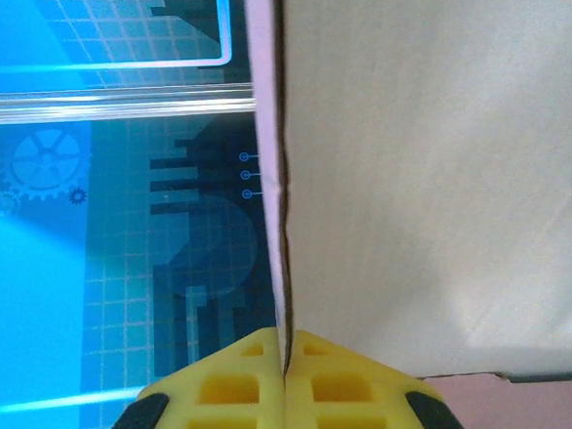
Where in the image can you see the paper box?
(427, 168)

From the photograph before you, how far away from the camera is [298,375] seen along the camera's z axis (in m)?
0.069

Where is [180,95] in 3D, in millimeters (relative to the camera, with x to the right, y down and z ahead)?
(-197, -221, 702)

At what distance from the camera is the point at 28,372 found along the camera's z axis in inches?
22.55

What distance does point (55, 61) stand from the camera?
24.15 inches

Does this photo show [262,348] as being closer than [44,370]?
Yes

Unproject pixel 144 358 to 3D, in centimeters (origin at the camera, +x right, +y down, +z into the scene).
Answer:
(-22.1, 22.5, 59.4)

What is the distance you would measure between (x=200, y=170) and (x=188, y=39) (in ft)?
0.718

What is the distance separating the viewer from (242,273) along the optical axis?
0.646 meters

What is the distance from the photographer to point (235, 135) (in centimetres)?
72.0

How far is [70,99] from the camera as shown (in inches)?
26.92

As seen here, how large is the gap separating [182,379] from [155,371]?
593 millimetres

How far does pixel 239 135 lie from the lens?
2.364 feet

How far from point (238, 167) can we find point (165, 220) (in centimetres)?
16.1

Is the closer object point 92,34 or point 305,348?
point 305,348

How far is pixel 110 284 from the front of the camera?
621mm

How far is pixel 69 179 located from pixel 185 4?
363 millimetres
